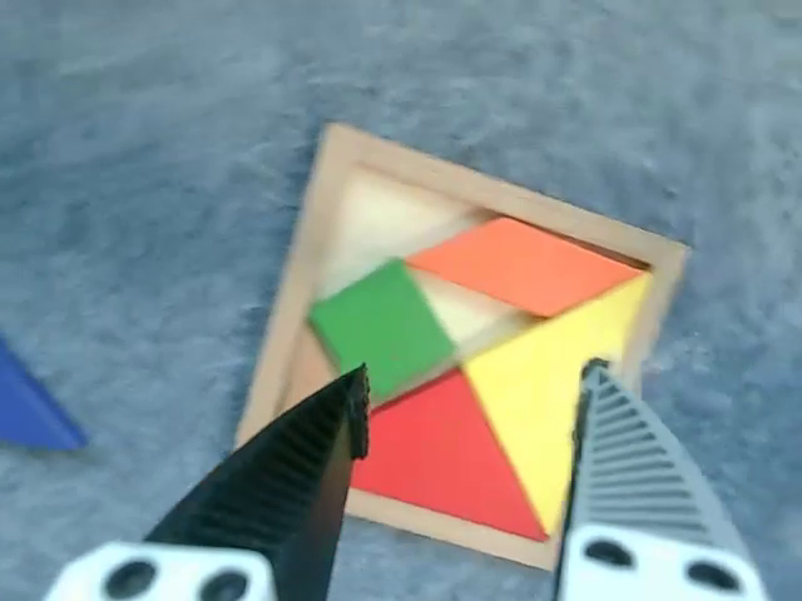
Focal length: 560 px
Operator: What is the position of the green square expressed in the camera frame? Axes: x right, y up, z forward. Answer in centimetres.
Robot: -0.6, -0.8, 18.0
